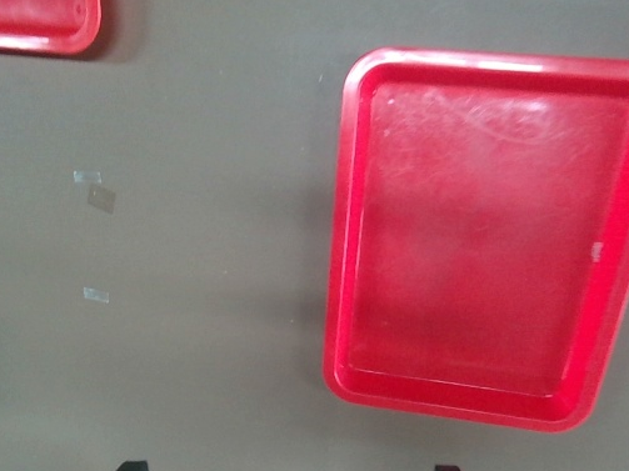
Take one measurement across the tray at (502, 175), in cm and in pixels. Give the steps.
Physical span ≈ 33.3 cm
Opposite edges: (490, 423), (517, 55)
Span in the image = √((517 − 490)² + (423 − 55)²) = 369 px
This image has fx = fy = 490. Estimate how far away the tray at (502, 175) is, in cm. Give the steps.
Distance from the camera = focal length × physical span / span in the image = 490 × 33.3 / 369 = 44.2 cm
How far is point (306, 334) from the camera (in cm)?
51.6
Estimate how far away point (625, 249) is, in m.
0.409
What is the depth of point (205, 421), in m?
0.580
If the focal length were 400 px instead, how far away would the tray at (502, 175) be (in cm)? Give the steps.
Distance from the camera = focal length × physical span / span in the image = 400 × 33.3 / 369 = 36.1 cm
